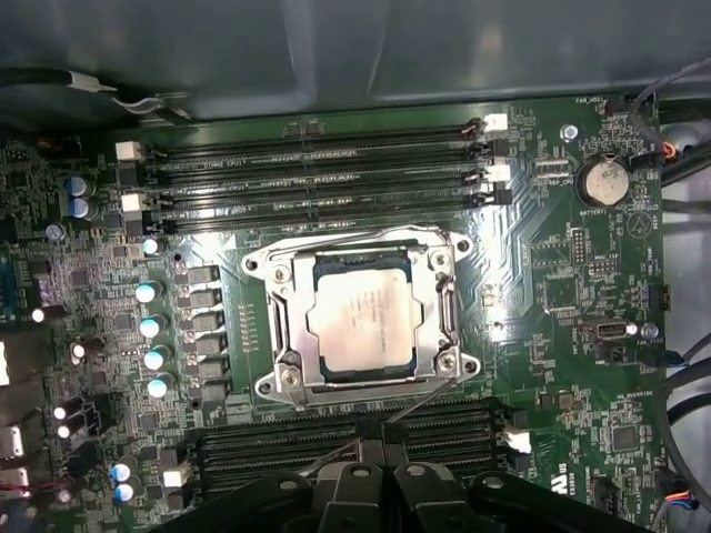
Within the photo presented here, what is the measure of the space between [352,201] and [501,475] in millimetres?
126

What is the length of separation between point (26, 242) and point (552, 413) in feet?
0.832

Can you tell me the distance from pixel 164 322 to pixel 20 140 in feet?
0.325

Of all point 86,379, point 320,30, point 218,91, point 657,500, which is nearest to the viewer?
point 320,30

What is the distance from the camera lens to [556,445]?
0.212m

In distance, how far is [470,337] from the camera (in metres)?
0.205

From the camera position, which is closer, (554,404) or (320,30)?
(320,30)

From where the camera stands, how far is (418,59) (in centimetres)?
14.9

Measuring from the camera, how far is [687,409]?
0.218m

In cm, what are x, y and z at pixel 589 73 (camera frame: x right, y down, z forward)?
(9.6, -8.1, 17.8)

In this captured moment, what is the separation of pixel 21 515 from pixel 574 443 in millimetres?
255

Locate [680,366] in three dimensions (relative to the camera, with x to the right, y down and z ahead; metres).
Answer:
(0.143, 0.042, 0.192)

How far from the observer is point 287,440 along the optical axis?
0.660ft

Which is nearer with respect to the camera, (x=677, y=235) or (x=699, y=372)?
(x=699, y=372)

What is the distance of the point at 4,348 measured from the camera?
16.4 cm

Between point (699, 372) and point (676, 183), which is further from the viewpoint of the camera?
point (676, 183)

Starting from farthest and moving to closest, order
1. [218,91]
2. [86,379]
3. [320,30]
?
[86,379], [218,91], [320,30]

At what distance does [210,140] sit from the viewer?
0.190 metres

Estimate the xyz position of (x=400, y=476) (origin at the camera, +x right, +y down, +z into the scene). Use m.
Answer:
(0.011, 0.052, 0.110)

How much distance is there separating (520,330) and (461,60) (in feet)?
0.399

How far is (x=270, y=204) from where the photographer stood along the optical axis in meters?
0.194

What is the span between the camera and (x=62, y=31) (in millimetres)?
118

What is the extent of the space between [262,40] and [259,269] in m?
0.095
